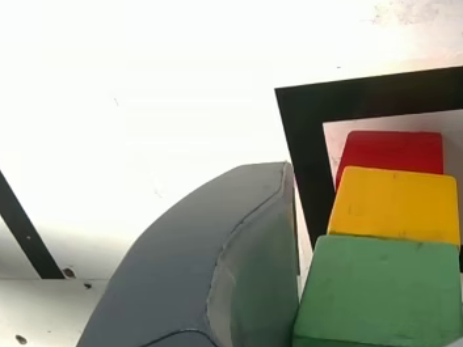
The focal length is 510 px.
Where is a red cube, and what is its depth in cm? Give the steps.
Position in the image: (370, 148)
Edge pixels: (341, 160), (443, 146)
Size in the image = √((443 − 341)² + (160 − 146)²) = 103 px
Actual size ≈ 4.1 cm
Distance from the camera = focal length × actual size / size in the image = 510 × 4.1 / 103 = 20.3 cm
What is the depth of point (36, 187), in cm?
28.8
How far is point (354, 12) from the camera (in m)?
0.195
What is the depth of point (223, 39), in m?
0.213
